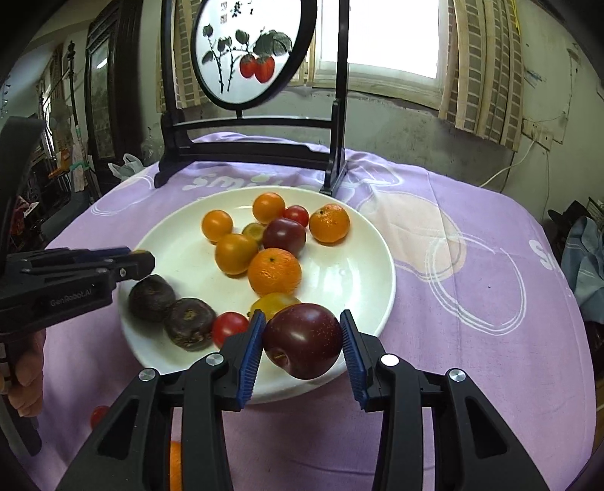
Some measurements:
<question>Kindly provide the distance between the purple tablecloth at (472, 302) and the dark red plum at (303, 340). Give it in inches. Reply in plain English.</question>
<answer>From the purple tablecloth at (472, 302) to the dark red plum at (303, 340) it is 7.7 in.</answer>
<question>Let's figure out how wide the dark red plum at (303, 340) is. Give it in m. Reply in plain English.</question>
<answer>The span of the dark red plum at (303, 340) from edge to edge is 0.037 m.</answer>
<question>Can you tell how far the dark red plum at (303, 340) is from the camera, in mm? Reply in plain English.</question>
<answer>Along the camera's viewing axis, the dark red plum at (303, 340) is 96 mm out.</answer>
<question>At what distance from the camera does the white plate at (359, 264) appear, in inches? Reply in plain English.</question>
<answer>Measured from the camera, the white plate at (359, 264) is 8.8 in away.</answer>
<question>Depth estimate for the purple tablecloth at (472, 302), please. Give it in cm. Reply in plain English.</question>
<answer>Measured from the camera, the purple tablecloth at (472, 302) is 18.9 cm away.</answer>
